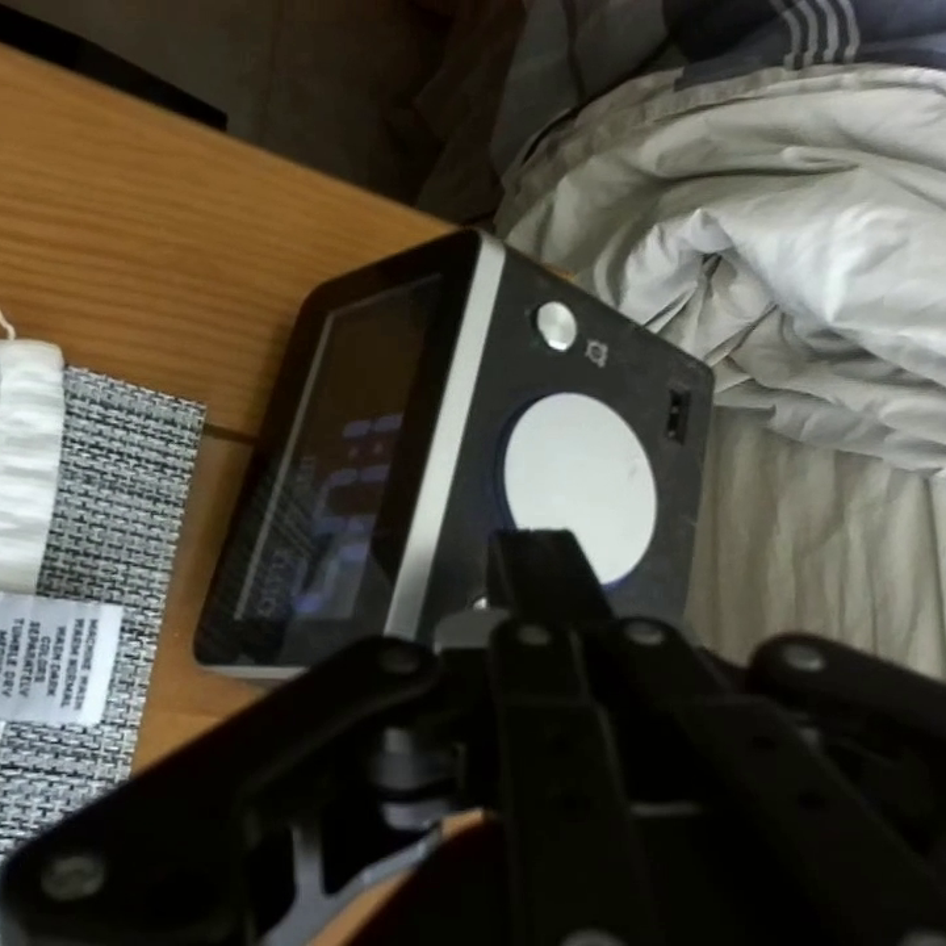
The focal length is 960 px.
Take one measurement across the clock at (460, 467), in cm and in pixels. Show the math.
Real size ≈ 10.1 cm
Edge pixels: (259, 440), (700, 501)
Apparent size = sqrt((700 - 259)^2 + (501 - 440)^2) = 445 px
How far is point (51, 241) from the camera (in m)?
0.223
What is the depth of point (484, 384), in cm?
19.1
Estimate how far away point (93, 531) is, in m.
0.213
